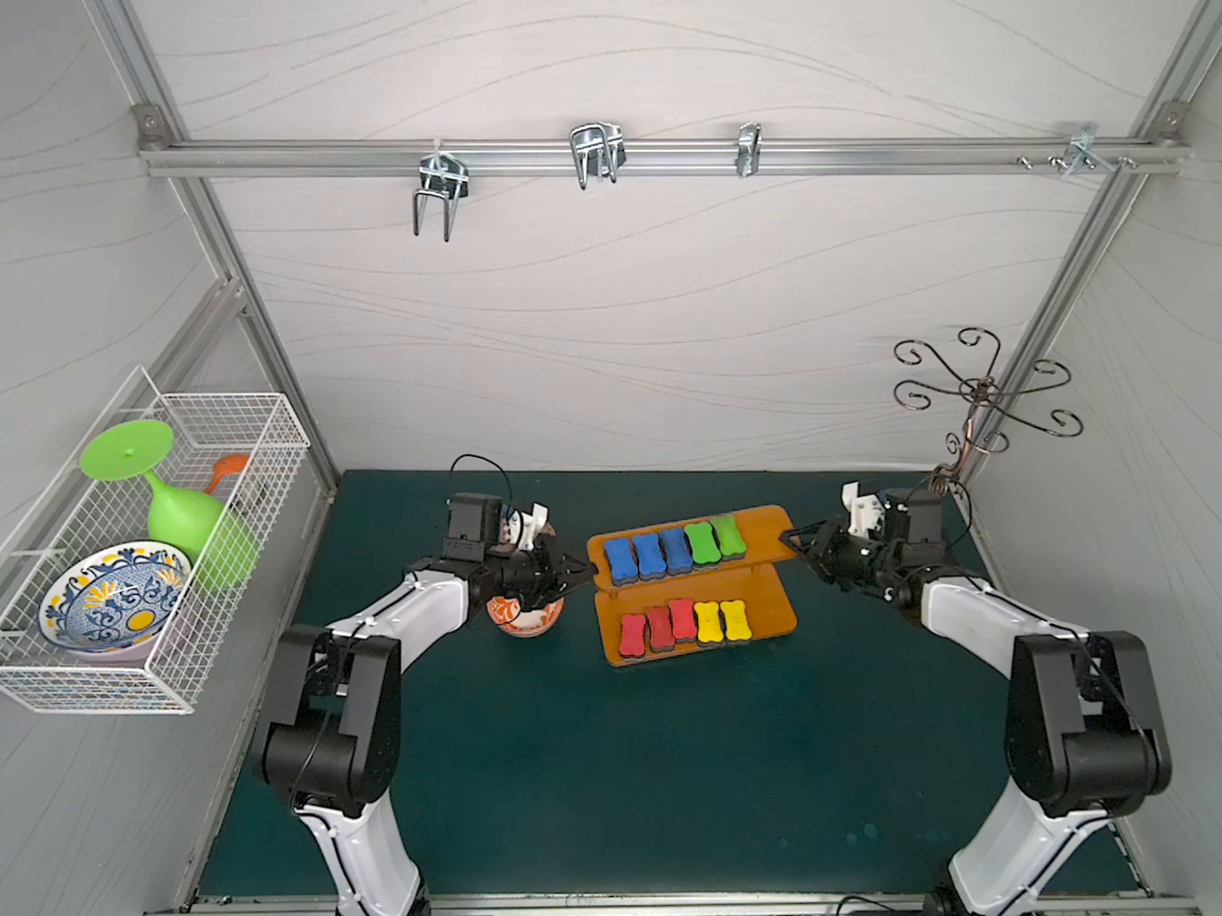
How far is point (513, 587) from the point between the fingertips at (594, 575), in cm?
13.8
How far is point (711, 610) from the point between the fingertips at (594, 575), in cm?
20.5
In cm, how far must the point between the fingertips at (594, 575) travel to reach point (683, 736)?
25.4
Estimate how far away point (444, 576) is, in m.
0.705
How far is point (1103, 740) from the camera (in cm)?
50.0
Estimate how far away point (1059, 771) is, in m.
0.492
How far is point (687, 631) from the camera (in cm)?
99.2
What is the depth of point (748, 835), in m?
0.841
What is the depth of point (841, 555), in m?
0.853
